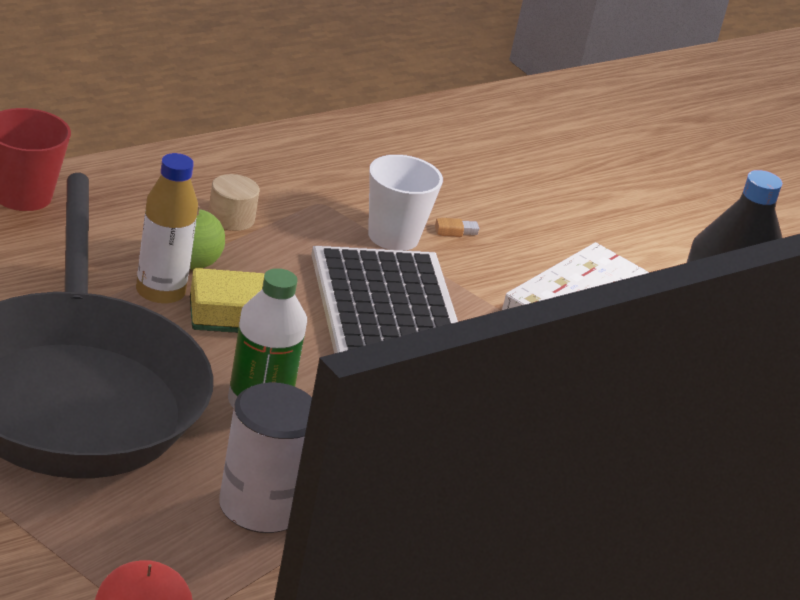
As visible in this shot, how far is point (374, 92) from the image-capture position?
3.771m

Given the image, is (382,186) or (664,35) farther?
(664,35)

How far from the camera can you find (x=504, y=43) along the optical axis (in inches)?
158.73

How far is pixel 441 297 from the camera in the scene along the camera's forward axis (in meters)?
2.067

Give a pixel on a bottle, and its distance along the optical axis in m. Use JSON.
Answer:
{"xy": [168, 232], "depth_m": 1.959}

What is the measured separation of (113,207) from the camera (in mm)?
2133

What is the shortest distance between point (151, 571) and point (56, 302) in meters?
0.407

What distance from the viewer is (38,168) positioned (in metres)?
2.064

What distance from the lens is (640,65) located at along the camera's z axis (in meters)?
2.626

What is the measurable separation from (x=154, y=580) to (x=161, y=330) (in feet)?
1.247

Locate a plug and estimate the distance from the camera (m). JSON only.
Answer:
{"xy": [455, 227], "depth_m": 2.194}

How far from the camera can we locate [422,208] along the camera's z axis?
2.127m

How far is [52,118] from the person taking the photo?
211.0cm

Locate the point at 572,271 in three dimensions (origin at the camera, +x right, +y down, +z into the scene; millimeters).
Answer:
(178, -29, 2129)

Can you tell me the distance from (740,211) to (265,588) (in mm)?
516

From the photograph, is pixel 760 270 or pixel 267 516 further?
pixel 267 516

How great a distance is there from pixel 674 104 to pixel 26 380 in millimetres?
1016

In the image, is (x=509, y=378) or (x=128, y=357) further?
(x=128, y=357)

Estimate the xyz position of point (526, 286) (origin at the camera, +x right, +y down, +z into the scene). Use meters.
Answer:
(0.128, -0.014, 2.090)
